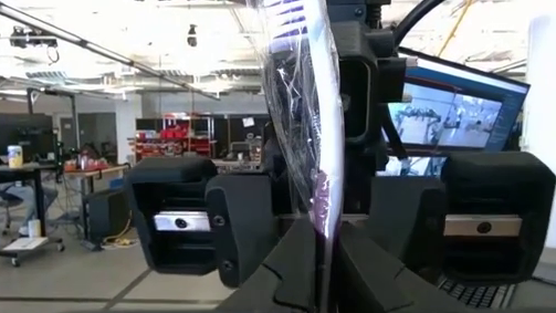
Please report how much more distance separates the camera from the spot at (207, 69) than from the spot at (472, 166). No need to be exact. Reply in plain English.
The spot at (207, 69) sits deeper in the scene than the spot at (472, 166), by 5.2 meters.
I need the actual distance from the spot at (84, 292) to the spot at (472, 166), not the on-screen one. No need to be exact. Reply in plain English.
The 3D distance between the spot at (84, 292) and the spot at (472, 166) comes to 3.3 meters.
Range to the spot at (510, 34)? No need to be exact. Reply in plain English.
The camera is separated from the spot at (510, 34) by 4.1 meters.
